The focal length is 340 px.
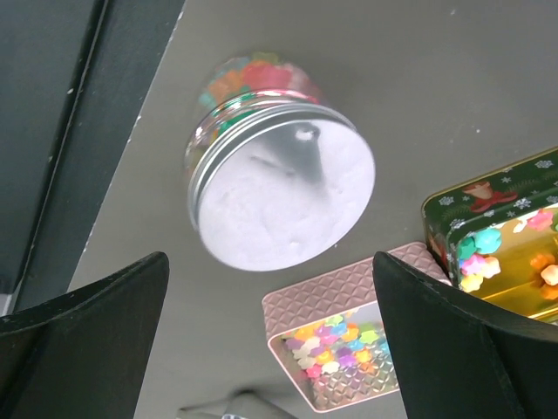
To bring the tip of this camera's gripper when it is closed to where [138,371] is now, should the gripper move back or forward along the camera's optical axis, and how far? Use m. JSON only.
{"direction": "back", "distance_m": 0.033}

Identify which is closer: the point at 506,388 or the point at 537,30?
the point at 506,388

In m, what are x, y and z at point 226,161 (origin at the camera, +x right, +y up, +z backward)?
(-0.020, 0.019, -0.129)

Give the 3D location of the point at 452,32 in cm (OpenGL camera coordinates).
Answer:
(11.3, 11.7, -22.0)

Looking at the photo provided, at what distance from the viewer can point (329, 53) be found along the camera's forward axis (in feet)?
0.717

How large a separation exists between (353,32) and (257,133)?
0.132m

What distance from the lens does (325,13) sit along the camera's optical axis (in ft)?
0.673

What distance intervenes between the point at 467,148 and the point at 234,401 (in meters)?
0.388

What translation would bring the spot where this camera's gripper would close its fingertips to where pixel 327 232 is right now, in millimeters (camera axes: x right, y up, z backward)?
(27, 10, -16)

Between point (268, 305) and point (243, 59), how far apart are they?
221 mm

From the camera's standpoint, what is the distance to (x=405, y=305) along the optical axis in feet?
0.368

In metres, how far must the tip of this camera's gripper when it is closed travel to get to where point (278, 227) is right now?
0.015

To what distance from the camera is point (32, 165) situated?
0.236 meters

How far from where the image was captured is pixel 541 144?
27.9 centimetres

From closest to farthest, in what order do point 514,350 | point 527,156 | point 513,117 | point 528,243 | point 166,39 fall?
1. point 514,350
2. point 166,39
3. point 513,117
4. point 527,156
5. point 528,243

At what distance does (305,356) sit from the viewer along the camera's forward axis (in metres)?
0.393

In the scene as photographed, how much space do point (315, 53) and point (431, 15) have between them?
0.076 meters

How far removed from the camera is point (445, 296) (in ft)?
0.310

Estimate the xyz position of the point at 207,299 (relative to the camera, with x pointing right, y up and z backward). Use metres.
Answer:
(-0.070, -0.086, -0.337)

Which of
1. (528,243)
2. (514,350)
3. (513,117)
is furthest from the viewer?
(528,243)

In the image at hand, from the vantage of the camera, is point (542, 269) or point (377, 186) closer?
point (377, 186)

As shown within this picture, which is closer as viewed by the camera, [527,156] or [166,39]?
[166,39]

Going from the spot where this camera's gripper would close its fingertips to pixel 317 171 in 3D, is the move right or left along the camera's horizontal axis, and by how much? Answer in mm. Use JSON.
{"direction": "right", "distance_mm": 20}

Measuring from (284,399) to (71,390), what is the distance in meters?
0.454

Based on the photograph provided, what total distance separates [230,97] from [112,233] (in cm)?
17.3

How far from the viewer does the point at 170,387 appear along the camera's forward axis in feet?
1.379

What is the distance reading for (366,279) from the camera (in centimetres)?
31.0
